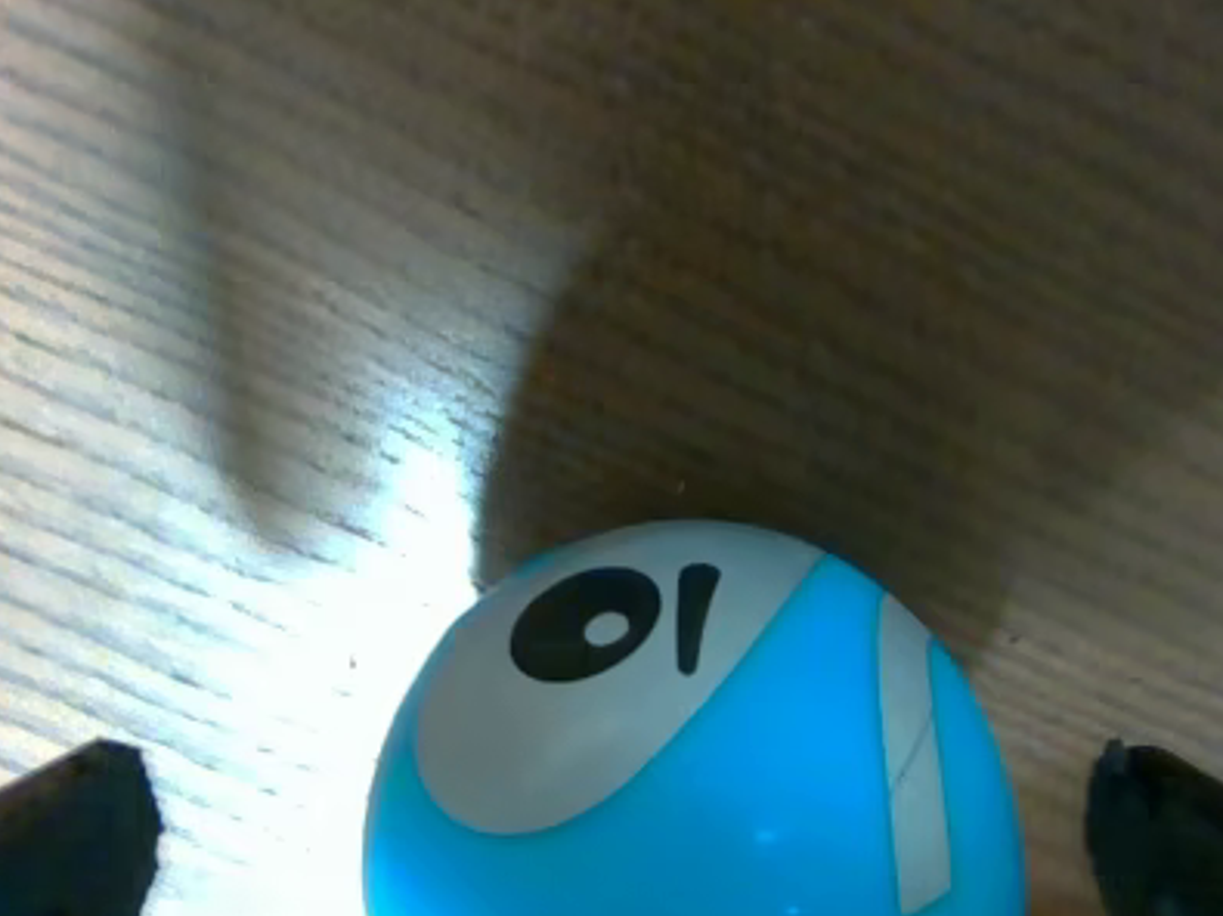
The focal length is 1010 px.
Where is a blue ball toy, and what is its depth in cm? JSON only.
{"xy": [698, 803], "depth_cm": 7.2}
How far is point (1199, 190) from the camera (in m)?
0.10
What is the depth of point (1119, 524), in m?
0.11
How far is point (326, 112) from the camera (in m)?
0.10
